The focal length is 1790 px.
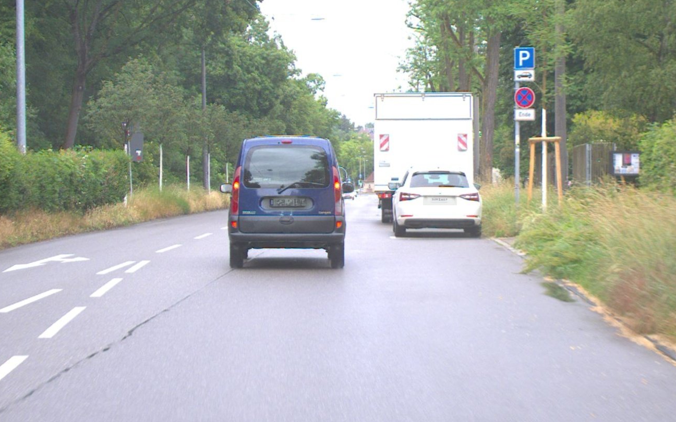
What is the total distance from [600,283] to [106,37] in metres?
61.3

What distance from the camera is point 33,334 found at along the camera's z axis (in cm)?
1544

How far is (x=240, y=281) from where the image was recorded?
21.8 m

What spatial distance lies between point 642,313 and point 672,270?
45cm

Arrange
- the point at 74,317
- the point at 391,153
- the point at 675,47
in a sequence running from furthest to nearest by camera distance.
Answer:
the point at 675,47, the point at 391,153, the point at 74,317

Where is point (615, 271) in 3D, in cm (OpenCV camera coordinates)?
(273, 59, 1765)

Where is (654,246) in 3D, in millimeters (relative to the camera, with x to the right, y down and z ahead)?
(3033, 338, 17214)

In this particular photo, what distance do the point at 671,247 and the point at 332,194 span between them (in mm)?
7370

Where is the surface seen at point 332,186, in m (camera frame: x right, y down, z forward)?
(-0.07, -0.33, 23.76)

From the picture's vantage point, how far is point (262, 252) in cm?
2438

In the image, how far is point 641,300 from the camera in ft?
52.2

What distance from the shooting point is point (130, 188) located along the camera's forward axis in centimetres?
4876

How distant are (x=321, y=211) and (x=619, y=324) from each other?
7728mm

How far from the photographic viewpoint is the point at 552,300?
1957 centimetres

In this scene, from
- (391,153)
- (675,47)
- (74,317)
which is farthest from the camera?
(675,47)

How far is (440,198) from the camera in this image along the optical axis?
119 ft

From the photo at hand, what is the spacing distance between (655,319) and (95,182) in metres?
30.1

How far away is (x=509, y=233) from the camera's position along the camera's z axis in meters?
36.1

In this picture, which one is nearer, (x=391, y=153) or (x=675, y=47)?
(x=391, y=153)

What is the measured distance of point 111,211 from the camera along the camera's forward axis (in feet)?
152

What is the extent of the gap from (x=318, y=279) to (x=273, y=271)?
0.88 metres
